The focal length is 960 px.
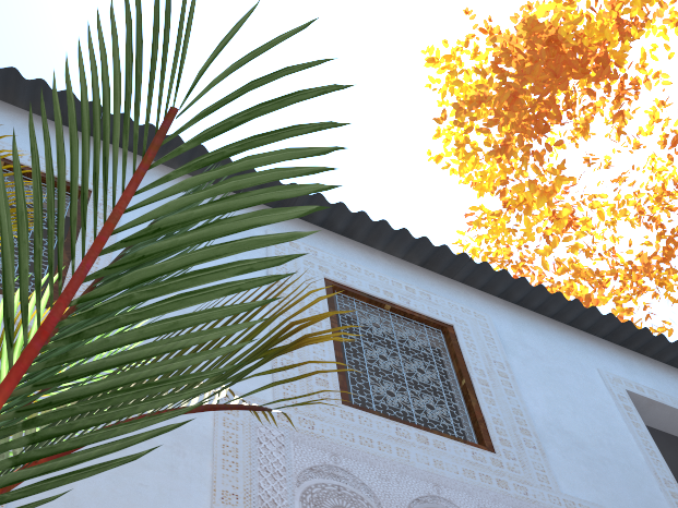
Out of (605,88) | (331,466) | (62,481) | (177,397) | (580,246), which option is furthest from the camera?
(605,88)

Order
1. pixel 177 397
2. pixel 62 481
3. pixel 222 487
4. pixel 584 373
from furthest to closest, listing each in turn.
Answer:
1. pixel 584 373
2. pixel 222 487
3. pixel 177 397
4. pixel 62 481

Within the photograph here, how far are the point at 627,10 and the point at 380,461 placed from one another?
6.98 metres

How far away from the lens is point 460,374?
4.04 meters

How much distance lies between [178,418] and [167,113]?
82.2 inches

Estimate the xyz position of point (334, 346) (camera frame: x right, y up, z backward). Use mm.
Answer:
(-19, -353, -3747)

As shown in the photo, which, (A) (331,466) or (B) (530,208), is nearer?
(A) (331,466)

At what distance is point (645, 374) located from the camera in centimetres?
496

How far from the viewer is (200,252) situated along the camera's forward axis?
38.1 inches

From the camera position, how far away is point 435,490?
314cm

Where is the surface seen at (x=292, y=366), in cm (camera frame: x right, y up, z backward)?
(-6, -15, -130)

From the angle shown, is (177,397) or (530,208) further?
(530,208)

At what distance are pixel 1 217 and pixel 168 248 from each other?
0.55 ft

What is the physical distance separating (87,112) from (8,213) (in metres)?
0.13

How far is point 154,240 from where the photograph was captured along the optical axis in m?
1.28

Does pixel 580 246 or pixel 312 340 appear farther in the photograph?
pixel 580 246

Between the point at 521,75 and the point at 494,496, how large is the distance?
6.04 metres

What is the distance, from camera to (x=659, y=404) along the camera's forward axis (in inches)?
185

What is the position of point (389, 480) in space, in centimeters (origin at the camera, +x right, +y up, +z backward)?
(16, -73, -308)

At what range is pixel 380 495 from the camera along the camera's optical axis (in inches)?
117

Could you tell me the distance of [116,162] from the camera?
37.7 inches

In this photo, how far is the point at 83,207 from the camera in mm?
949

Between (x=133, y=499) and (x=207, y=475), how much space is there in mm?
270
